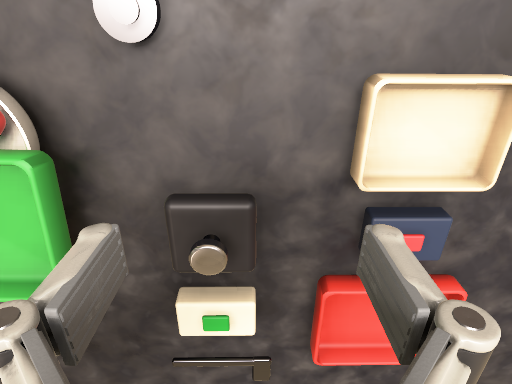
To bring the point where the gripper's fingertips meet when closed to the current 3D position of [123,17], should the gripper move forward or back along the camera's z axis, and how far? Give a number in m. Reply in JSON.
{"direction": "forward", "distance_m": 0.135}

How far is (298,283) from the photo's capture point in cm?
42.9

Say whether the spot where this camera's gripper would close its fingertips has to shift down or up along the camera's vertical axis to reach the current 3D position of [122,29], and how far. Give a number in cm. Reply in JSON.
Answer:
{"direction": "up", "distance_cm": 16.1}

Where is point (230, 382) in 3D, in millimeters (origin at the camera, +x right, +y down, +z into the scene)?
(-41, 307, 525)

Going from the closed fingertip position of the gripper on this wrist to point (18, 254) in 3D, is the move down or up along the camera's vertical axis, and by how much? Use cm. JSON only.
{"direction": "down", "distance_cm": 3.8}

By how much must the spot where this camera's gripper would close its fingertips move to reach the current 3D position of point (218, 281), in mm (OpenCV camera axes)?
(-44, 94, 291)

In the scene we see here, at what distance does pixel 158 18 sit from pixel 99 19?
0.048m

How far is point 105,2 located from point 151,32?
0.041 meters

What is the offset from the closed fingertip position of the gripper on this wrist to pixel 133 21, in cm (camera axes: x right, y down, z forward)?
(-9.6, -16.4, 13.6)

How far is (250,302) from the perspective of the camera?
1.321 ft

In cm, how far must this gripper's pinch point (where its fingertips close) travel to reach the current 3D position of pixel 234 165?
22.2

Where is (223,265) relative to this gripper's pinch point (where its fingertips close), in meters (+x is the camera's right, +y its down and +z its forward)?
(-0.028, 0.052, 0.200)

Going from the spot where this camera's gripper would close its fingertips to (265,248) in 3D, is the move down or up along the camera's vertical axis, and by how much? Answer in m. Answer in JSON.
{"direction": "down", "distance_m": 0.047}

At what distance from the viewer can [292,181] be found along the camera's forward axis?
1.181 feet

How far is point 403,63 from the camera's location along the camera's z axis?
1.000ft

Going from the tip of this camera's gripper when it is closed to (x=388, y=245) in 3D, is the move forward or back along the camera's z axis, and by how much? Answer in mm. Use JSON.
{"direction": "back", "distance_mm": 19}

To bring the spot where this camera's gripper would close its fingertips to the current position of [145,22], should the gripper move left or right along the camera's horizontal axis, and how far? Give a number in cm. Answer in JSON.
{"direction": "left", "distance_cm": 8.8}

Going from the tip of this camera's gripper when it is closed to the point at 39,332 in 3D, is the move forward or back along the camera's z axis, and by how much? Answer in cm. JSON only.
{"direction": "back", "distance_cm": 5.0}

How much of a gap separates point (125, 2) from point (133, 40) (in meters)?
0.028

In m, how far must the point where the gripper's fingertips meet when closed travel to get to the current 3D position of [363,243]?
0.048
